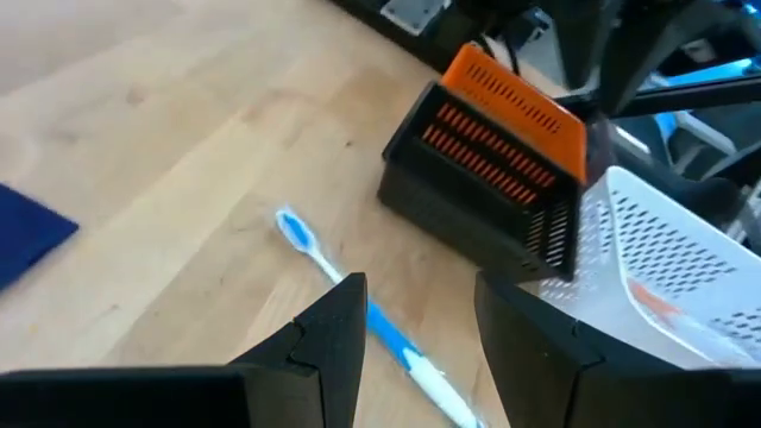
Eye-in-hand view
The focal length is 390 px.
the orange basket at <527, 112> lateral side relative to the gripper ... right
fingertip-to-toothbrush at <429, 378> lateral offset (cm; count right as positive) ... +1.8
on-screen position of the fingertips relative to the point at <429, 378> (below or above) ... above
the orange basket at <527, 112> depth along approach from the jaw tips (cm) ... 32.2
